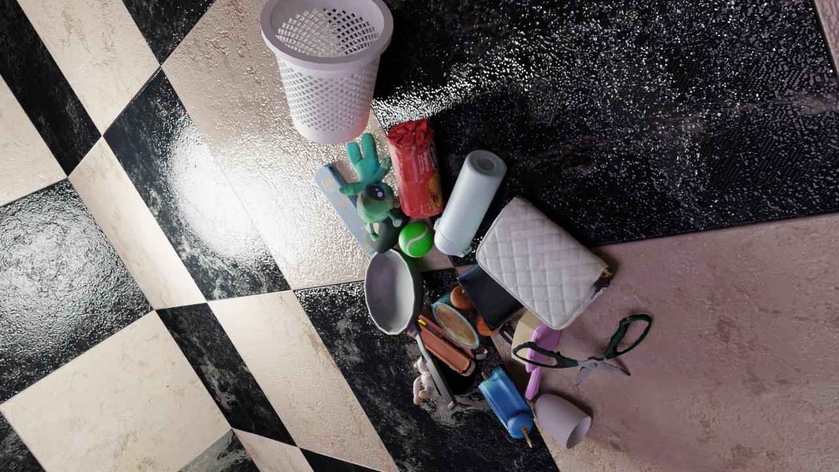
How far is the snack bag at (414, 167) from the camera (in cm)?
101.8
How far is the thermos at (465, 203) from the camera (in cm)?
99.3
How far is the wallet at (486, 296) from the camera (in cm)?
103.2
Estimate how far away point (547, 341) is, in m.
1.029
